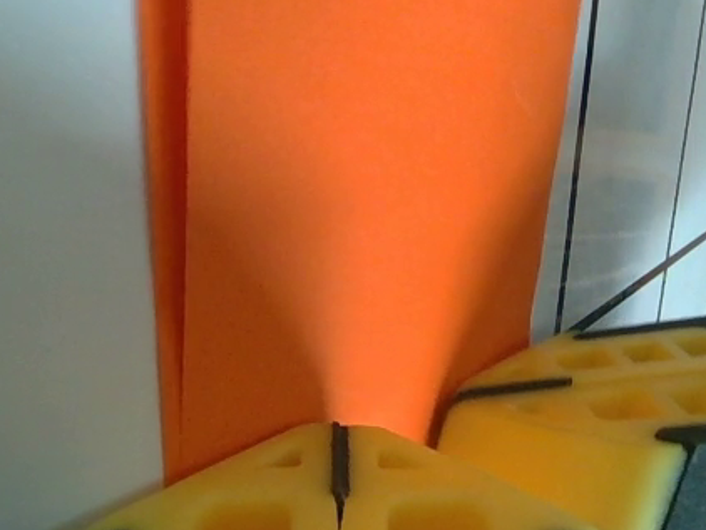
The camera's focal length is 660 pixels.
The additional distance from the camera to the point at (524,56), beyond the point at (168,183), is 2.1 inches.
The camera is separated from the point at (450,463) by 3.2 inches.
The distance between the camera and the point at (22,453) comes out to 2.5 inches.
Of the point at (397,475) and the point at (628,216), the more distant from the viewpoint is the point at (628,216).
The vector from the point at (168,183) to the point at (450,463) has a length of 1.8 inches.
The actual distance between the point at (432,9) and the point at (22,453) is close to 3.1 inches.
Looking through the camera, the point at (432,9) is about 3.8 inches away.
